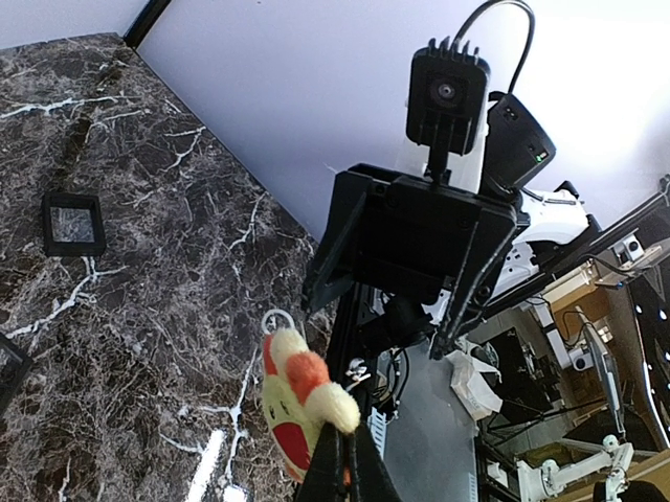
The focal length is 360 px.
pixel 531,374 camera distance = 296.1 centimetres.
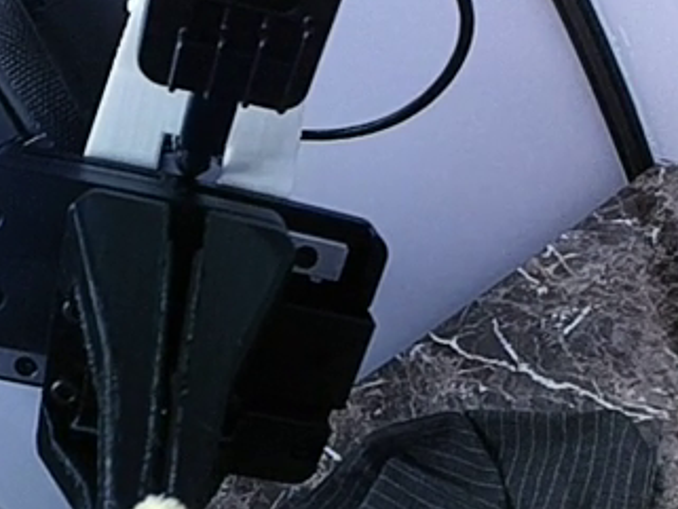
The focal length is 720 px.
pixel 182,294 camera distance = 13.5 centimetres.
